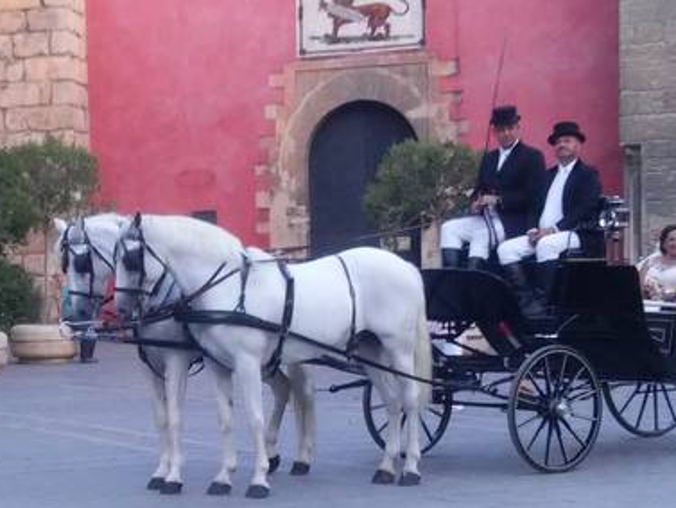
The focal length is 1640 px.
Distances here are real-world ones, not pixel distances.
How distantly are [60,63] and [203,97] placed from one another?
7.83 feet

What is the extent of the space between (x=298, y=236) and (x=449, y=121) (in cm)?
295

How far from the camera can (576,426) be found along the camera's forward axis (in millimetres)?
13429

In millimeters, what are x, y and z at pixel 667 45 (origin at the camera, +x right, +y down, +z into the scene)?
(4778, -3013, 24597)

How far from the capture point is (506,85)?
2558 centimetres

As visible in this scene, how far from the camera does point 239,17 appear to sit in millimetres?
26467

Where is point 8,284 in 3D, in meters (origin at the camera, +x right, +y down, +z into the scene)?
(-4.85, 0.44, 23.88)

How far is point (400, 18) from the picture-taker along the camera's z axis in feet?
85.4

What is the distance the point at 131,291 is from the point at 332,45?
57.0 ft

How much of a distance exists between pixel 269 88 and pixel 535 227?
16.0m

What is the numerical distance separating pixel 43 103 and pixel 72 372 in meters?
7.40

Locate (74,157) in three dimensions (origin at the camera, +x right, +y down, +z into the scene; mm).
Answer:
(-3432, -1265, 21280)

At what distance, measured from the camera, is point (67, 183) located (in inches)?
832

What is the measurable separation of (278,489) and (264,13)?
17.5 m

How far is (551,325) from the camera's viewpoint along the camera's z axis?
10.3m

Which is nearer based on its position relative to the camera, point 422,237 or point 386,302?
point 386,302

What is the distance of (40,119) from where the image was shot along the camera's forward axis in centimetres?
2658

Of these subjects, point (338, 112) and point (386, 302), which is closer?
point (386, 302)

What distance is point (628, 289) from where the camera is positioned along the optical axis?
10159mm

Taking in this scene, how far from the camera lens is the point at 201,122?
87.8 ft
